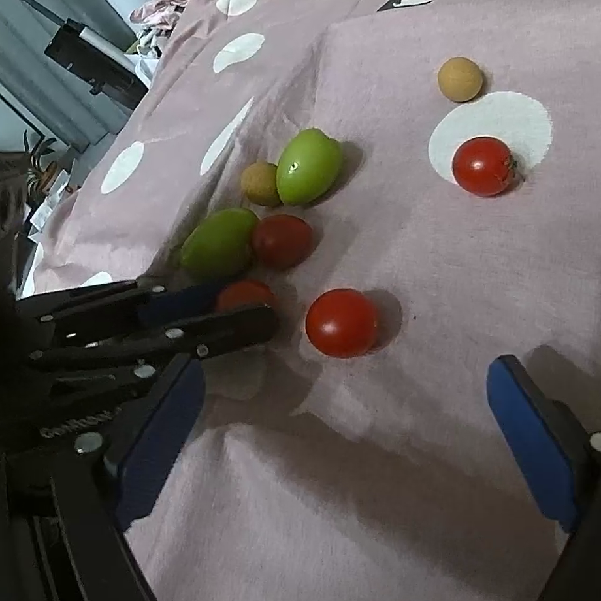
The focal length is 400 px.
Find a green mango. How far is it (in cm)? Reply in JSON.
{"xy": [309, 162], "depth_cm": 21.1}
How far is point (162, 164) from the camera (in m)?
0.343
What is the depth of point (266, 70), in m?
0.331
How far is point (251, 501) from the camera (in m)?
0.123
